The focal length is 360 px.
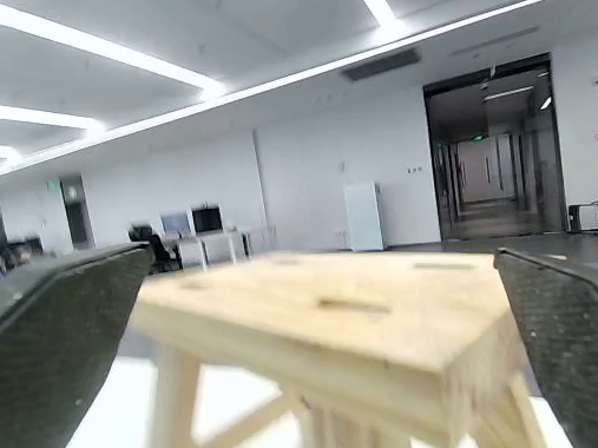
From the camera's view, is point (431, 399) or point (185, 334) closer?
point (431, 399)

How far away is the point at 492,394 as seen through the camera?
16.0 centimetres

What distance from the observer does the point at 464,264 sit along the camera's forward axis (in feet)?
0.999

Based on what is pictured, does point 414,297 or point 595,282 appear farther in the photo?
point 414,297

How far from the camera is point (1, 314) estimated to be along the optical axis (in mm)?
65

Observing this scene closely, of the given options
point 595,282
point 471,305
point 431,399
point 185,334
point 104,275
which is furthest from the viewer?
point 185,334

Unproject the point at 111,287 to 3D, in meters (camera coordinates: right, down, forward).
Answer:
(-0.043, 0.015, 0.086)

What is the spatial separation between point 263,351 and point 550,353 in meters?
0.166

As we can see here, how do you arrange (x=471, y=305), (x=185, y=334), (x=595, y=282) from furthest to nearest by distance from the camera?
(x=185, y=334) → (x=471, y=305) → (x=595, y=282)

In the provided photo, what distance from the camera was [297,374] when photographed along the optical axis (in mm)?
193

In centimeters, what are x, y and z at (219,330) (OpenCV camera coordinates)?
(-5.2, 7.2, 24.3)

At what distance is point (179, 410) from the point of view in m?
0.291

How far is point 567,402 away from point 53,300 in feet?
0.343

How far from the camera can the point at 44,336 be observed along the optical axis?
0.232 ft

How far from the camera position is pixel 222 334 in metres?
0.243

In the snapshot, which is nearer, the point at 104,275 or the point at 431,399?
the point at 104,275

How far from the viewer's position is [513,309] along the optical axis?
9.1cm

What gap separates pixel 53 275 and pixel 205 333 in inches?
7.79

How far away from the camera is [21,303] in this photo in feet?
0.221

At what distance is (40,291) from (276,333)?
0.141m

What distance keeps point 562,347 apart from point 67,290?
0.101 m

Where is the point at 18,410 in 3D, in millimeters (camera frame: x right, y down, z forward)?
(-50, 33, 67)

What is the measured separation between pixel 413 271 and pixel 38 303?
26.9 cm
